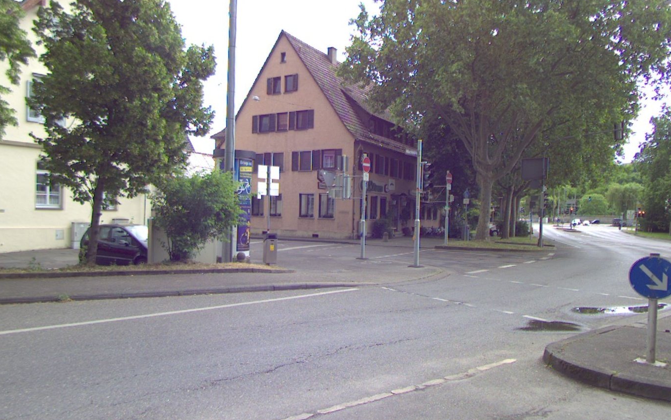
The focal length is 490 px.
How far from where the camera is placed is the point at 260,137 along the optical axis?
36.3m

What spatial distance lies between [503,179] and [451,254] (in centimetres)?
2619

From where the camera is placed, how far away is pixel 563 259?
66.0 feet

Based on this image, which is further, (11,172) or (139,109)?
(11,172)

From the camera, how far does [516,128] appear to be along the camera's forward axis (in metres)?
38.7

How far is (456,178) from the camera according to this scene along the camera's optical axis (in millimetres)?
37073

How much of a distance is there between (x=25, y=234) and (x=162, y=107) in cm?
1355

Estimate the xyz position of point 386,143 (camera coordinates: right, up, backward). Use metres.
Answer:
(3.75, 4.82, -37.07)

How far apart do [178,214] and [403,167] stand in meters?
30.3

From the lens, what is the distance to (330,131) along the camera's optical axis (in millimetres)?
33352

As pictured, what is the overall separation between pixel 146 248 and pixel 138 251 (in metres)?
2.20

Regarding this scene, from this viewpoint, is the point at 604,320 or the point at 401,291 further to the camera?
the point at 401,291

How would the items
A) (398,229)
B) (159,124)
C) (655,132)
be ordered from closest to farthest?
(159,124), (398,229), (655,132)

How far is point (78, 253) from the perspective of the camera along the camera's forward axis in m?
11.1

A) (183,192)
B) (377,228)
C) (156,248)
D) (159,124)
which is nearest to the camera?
(159,124)

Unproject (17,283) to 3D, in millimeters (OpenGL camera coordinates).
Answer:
(-5592, -1240, -8115)

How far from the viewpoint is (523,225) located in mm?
50675

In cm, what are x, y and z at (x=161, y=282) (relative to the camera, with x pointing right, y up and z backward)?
(-335, -133, -907)

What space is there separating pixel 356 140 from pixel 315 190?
14.1 feet

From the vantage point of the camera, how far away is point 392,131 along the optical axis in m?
40.6

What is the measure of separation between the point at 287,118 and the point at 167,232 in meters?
24.2

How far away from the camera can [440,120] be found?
34.1m

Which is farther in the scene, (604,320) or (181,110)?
(181,110)
